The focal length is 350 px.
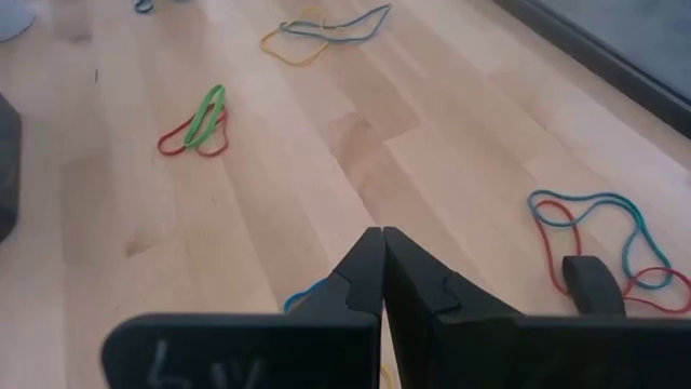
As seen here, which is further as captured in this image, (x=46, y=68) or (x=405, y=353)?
(x=46, y=68)

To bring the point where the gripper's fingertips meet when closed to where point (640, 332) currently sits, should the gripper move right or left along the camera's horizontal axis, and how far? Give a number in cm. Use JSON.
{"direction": "right", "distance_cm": 1.9}

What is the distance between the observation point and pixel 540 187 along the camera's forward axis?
11.35 inches

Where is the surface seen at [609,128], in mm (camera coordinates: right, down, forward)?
(244, -60, 320)

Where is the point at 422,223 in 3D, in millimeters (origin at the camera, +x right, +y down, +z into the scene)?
(62, 23, 276)

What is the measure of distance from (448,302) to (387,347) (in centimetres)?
18.1

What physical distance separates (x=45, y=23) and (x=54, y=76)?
0.421ft

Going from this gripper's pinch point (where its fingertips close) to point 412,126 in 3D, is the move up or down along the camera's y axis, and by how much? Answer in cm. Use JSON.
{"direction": "up", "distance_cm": 8.1}

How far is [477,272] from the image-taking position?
251mm

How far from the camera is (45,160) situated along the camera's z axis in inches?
13.04

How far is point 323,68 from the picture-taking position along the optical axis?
387mm

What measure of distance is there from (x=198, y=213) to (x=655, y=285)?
0.344 metres

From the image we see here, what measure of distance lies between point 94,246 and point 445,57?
382mm

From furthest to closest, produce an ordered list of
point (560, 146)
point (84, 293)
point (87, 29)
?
1. point (87, 29)
2. point (560, 146)
3. point (84, 293)

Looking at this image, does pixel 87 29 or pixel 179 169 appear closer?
pixel 179 169

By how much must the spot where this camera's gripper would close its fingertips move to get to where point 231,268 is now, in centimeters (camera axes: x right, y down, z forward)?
(-9.5, 3.7, 15.3)

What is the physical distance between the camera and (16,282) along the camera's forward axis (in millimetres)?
263

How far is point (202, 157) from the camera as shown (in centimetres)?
32.4

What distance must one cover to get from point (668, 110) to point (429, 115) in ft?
0.706

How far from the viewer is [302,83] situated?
375mm

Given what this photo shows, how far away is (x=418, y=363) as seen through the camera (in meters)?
0.073

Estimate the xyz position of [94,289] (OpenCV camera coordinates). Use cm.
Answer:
(-18.5, 7.1, 25.8)

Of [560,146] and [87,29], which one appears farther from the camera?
[87,29]

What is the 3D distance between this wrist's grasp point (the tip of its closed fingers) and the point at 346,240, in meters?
0.162

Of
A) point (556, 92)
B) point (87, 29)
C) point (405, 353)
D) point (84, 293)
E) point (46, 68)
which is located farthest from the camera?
point (87, 29)

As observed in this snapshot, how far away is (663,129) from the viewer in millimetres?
316

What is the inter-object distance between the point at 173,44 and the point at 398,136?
0.306m
